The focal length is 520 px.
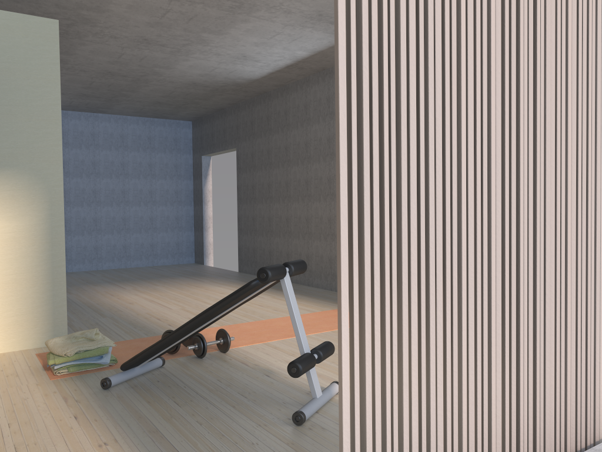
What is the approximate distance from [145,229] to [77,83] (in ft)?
11.0

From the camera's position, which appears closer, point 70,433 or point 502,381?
point 502,381

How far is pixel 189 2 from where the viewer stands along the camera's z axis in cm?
435

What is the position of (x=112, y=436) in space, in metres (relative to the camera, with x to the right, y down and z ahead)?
(-0.86, 0.97, 2.39)

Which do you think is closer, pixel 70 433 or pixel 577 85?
pixel 577 85

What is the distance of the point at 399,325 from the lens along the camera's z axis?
4.07 feet

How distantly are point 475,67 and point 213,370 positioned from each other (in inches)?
103

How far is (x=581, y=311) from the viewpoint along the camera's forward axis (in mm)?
1663

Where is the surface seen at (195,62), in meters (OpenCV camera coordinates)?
(-1.23, -1.92, 6.10)

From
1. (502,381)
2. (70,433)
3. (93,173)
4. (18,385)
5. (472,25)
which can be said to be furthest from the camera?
(93,173)

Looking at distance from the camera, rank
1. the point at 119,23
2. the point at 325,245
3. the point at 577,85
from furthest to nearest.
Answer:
the point at 325,245 → the point at 119,23 → the point at 577,85

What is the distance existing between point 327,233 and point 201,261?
408cm

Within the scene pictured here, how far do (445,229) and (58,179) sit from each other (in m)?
3.56

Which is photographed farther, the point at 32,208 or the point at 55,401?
the point at 32,208

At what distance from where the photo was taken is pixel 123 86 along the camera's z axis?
7.26m

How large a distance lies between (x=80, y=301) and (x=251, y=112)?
12.5ft

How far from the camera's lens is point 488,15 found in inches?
54.6

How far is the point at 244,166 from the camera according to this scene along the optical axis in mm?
8397

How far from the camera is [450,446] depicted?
1317 mm

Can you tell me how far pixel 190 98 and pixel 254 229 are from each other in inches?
88.9

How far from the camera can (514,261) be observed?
1452mm

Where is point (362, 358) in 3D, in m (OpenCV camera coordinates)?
(0.14, 0.30, 1.18)

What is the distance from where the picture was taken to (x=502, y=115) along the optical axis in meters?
1.44
